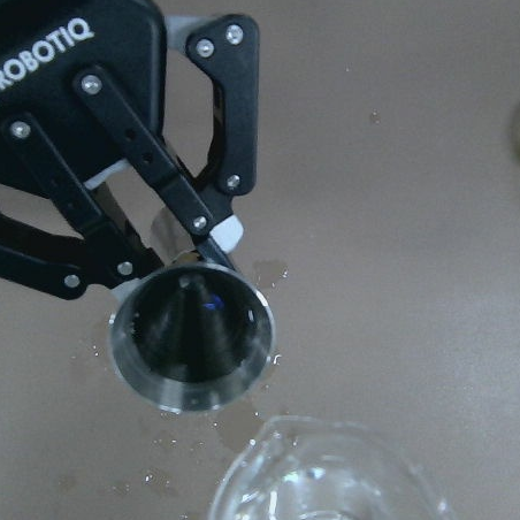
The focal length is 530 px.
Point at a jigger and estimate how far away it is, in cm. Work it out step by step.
Position in the image: (192, 334)
Edges: (140, 393), (245, 281)
Size in the image = sqrt((245 - 140)^2 + (393 - 281)^2) = 154 px
Physical size: about 4.6 cm
Distance = focal length * physical size / size in the image = 530 * 4.6 / 154 = 15.8 cm
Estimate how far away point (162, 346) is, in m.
0.17
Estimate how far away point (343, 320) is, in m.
0.37
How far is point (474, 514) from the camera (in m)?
0.39
